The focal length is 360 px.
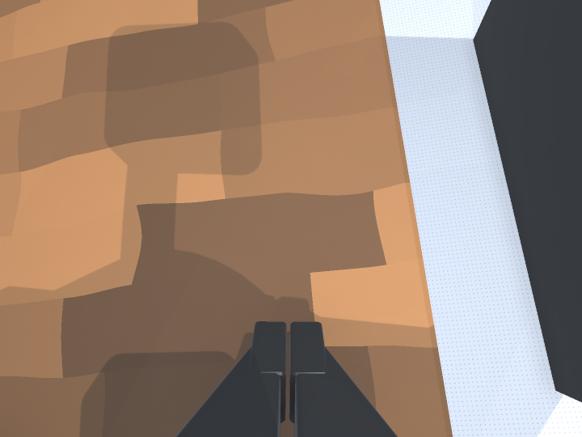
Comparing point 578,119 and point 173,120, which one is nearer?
point 173,120

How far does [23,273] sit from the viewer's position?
5.42 inches

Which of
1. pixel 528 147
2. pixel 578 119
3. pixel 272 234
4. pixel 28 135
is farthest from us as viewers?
pixel 528 147

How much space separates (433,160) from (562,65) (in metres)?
0.314

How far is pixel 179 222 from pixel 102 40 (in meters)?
0.093

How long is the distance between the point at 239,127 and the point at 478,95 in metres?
0.908

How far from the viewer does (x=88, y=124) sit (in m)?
0.148

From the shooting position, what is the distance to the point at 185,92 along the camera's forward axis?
14.3 cm

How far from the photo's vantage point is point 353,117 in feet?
0.419

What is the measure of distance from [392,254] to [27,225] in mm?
141

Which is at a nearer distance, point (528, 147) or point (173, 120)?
point (173, 120)

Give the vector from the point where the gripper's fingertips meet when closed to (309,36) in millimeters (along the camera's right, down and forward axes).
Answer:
(8, -107, 34)

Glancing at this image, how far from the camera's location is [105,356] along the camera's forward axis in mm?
124

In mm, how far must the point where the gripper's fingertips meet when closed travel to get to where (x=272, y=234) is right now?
37

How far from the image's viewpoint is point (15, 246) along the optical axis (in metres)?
0.141

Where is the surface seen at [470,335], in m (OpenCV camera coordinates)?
(0.379, 0.247, 0.754)

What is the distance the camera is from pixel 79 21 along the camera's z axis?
161 millimetres

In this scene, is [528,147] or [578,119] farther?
[528,147]

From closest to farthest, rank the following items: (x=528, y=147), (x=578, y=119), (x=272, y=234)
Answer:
(x=272, y=234)
(x=578, y=119)
(x=528, y=147)

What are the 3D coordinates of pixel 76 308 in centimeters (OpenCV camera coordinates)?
(-7.9, 3.3, 13.0)

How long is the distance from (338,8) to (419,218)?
74.4 cm

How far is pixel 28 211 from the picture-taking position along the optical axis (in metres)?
0.143

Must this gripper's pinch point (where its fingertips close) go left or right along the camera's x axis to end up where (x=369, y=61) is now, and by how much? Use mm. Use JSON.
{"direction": "right", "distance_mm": 30}

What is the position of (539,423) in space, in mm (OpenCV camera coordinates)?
(487, 402, 699)

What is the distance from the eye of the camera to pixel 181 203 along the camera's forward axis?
13.2 centimetres

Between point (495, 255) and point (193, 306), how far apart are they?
2.675 ft
